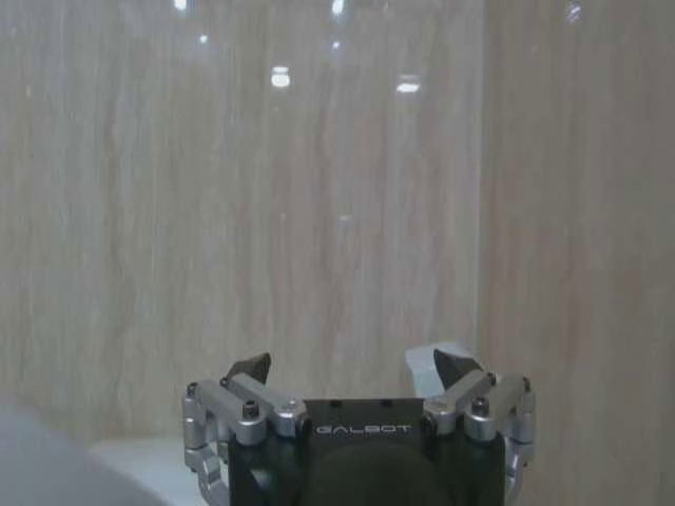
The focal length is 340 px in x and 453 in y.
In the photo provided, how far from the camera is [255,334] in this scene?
0.65 meters

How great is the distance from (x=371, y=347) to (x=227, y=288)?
0.949 ft

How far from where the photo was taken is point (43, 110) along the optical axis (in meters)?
0.64

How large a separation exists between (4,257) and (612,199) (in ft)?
3.16

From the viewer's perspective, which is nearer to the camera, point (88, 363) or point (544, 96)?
point (544, 96)

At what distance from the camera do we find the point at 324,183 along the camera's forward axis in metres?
0.65

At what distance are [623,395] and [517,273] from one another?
211 mm

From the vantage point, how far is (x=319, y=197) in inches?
25.70

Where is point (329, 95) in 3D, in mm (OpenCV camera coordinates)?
(-23, -226, 649)

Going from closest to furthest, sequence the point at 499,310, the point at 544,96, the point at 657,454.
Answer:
the point at 657,454, the point at 544,96, the point at 499,310

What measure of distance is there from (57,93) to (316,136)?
493 mm

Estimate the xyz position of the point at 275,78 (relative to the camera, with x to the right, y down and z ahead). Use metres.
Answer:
(-0.125, -0.249, 0.646)

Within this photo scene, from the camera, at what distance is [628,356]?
12.69 inches

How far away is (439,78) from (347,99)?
178 millimetres

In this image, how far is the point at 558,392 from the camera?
0.42 m

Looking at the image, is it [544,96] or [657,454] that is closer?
[657,454]

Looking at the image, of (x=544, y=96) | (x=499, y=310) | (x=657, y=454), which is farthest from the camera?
(x=499, y=310)

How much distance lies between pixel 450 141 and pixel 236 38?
1.416 ft

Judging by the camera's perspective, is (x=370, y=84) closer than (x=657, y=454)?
No

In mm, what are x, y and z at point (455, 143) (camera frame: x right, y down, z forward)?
(217, -159, 656)

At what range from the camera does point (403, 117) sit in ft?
2.14

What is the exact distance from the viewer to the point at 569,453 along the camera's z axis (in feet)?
1.31

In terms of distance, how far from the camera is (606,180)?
13.88 inches
